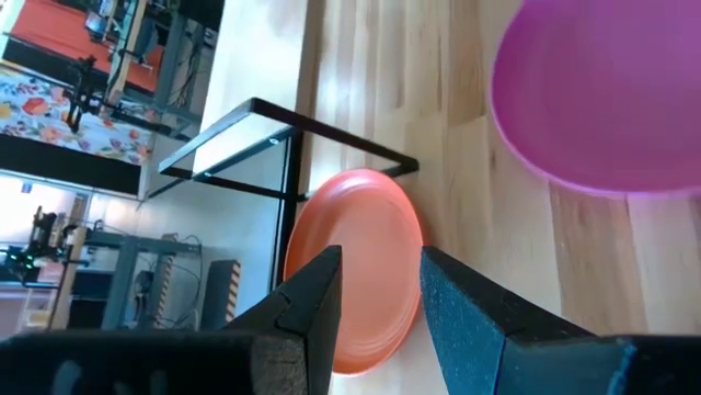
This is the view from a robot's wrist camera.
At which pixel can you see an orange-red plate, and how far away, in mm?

367,252, 367 millimeters

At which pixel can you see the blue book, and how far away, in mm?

I don't see a blue book.

